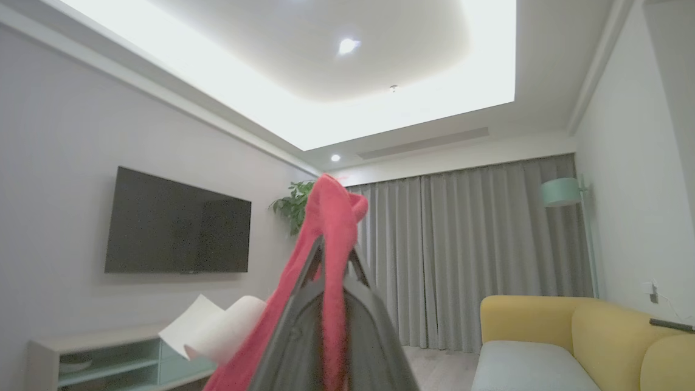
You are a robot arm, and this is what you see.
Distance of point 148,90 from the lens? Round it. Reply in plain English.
The depth of point 148,90 is 87 in.

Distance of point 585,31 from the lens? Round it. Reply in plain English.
The depth of point 585,31 is 79 in.

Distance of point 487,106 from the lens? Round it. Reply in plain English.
The depth of point 487,106 is 113 in.

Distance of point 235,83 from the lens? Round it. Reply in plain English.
The depth of point 235,83 is 101 in.

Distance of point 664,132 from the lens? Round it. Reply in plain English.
The depth of point 664,132 is 56 in.

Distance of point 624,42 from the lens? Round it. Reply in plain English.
The depth of point 624,42 is 70 in.

